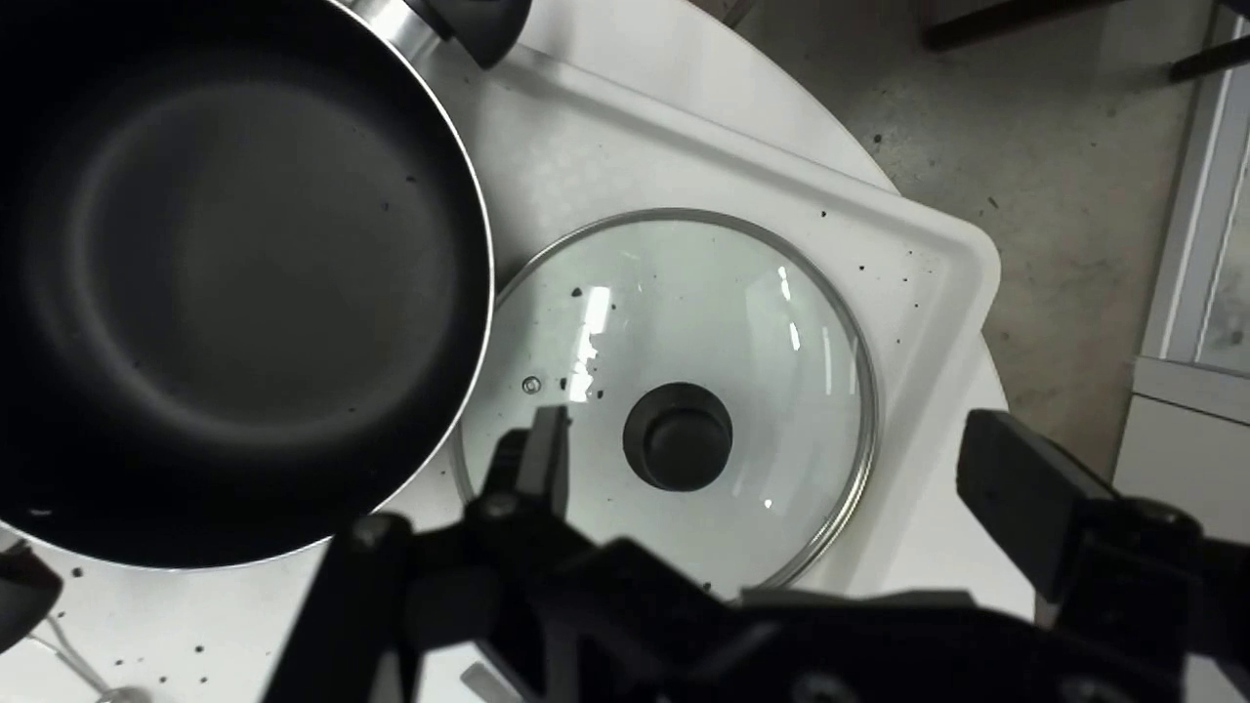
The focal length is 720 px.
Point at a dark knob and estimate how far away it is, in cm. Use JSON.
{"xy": [679, 428], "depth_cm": 38.2}
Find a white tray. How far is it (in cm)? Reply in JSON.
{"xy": [588, 152], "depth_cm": 39.8}
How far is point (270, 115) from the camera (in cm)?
37.9
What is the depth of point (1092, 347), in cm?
122.0
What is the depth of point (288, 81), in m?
0.38
